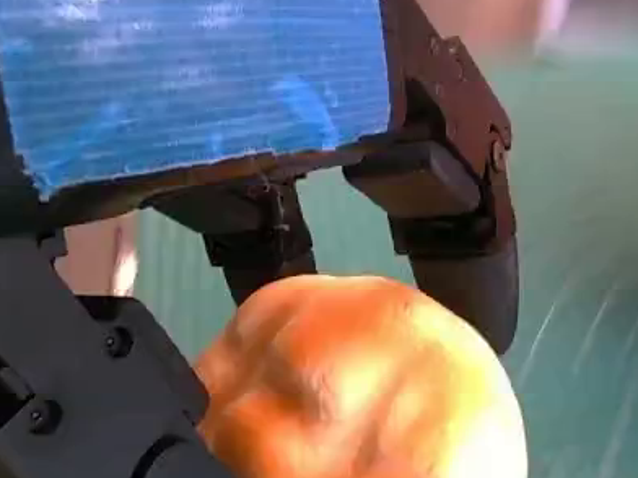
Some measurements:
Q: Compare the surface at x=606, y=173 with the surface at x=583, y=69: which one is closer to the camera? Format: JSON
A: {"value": "surface at x=606, y=173"}
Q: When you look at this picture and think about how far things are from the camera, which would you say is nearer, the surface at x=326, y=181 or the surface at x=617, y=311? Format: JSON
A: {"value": "surface at x=617, y=311"}
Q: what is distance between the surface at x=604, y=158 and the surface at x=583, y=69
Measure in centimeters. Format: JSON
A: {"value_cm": 7.8}
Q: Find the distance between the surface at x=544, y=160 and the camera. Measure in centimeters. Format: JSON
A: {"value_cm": 32.2}
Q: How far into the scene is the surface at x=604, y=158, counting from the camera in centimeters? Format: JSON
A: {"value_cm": 31.6}
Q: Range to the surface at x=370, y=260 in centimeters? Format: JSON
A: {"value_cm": 29.8}
